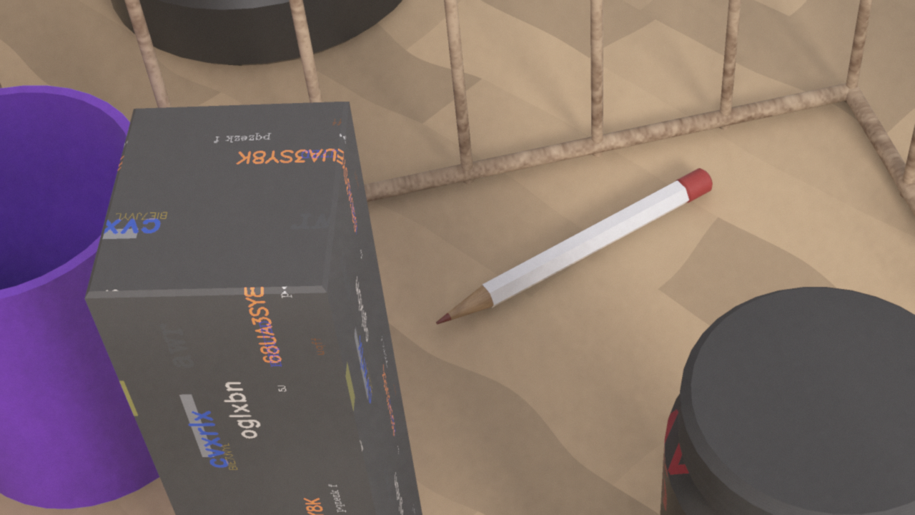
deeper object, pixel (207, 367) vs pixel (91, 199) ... pixel (91, 199)
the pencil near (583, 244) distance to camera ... 48.0 centimetres
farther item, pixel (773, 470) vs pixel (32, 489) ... pixel (32, 489)
